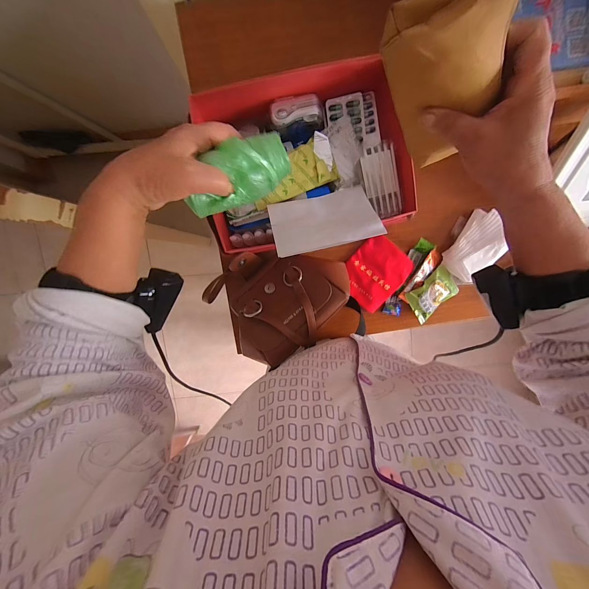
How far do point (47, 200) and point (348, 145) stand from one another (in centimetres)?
44.9

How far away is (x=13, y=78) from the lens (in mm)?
807

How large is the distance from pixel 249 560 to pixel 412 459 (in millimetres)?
115

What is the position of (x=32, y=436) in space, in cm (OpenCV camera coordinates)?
(-19.5, 10.6, 20.0)

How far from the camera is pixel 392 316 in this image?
1.670 feet

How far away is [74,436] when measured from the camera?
19.8cm

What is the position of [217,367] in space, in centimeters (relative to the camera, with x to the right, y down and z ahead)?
(-38.4, 36.8, 134.8)

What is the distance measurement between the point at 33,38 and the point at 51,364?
1168 mm

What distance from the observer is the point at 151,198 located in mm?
242

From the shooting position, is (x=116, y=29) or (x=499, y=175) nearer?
(x=499, y=175)

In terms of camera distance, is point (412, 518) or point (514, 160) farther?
point (514, 160)

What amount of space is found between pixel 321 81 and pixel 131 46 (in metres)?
1.054

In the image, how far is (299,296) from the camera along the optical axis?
1.334 feet

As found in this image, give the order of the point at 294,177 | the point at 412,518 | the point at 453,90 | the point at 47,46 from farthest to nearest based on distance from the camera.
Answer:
the point at 47,46, the point at 294,177, the point at 453,90, the point at 412,518

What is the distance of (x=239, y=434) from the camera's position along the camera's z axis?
224 mm

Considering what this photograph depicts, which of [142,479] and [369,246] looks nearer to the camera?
[142,479]

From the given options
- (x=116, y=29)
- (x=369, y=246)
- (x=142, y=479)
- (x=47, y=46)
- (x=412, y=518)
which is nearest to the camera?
(x=412, y=518)

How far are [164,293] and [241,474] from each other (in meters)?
0.196

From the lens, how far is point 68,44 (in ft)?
2.861

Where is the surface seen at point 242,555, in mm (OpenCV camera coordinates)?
(-29, 146, 151)

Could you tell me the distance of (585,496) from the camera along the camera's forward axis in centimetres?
15.9

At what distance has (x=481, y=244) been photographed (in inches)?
18.09

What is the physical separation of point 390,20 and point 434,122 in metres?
0.094
